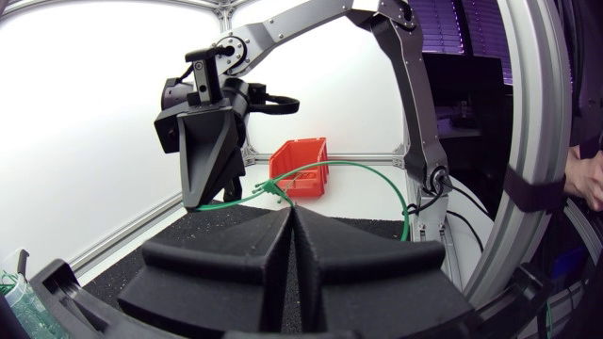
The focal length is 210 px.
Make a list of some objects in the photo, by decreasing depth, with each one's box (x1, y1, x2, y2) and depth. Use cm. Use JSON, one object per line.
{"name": "window blind", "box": [409, 0, 464, 55], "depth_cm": 170.2}
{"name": "orange plastic bin", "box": [269, 137, 329, 197], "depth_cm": 76.4}

